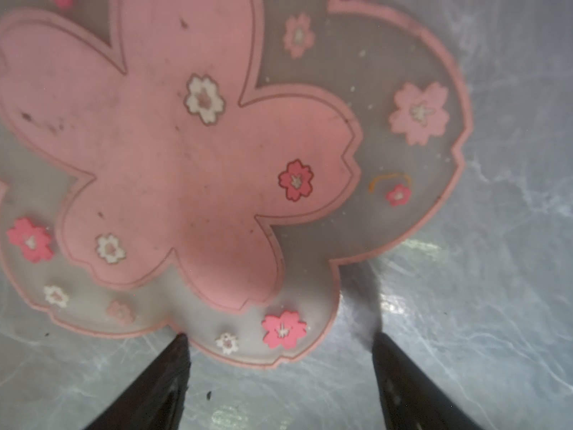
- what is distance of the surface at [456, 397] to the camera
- Around 110 millimetres.
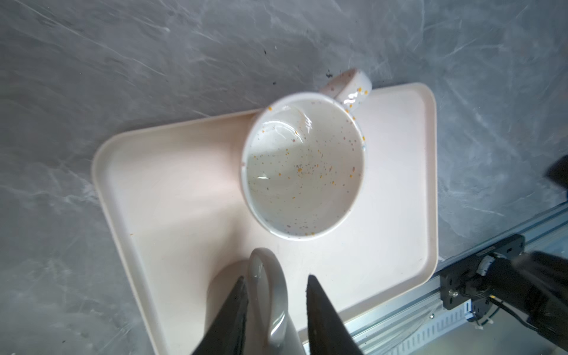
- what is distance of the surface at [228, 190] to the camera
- Around 209 millimetres.
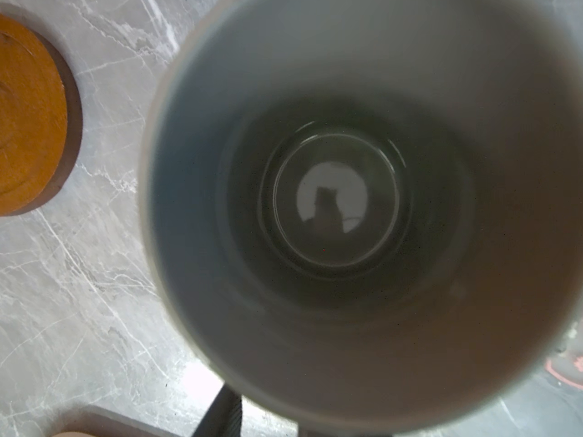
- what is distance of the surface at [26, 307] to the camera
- Around 194 millimetres.
